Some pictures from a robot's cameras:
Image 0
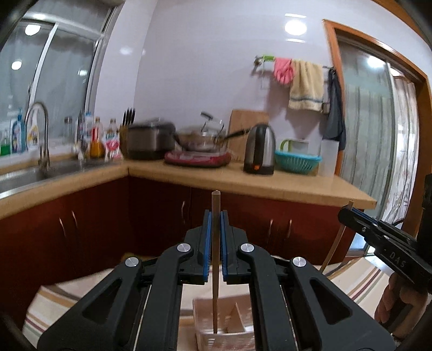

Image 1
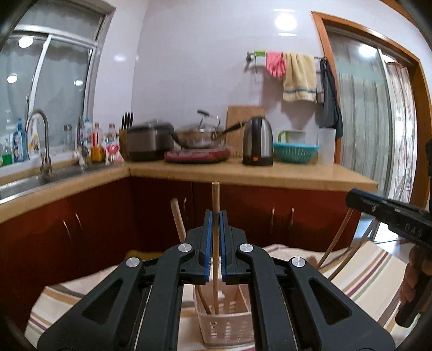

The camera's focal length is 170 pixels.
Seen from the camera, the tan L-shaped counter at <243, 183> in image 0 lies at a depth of 57.6 cm.
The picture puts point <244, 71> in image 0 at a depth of 100.5 cm.
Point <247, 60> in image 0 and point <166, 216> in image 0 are 113.8 cm apart.
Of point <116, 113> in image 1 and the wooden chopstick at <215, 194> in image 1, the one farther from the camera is point <116, 113> in image 1.
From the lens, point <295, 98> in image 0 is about 88.7 cm away.
